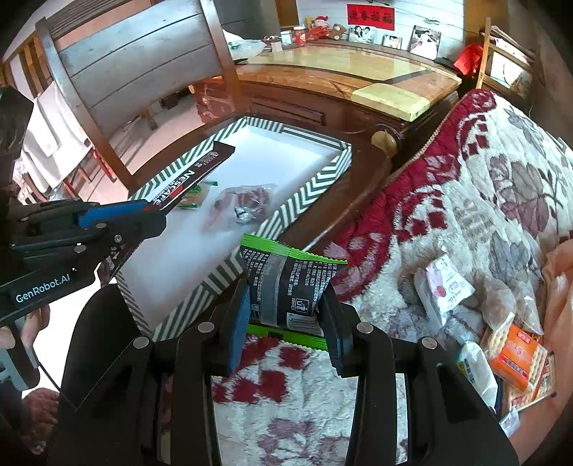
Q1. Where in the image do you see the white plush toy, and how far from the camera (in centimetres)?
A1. I don't see the white plush toy anywhere in the frame.

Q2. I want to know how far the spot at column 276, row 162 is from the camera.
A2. Roughly 32.4 centimeters.

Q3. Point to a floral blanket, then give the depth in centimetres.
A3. column 466, row 201, 24.7 centimeters

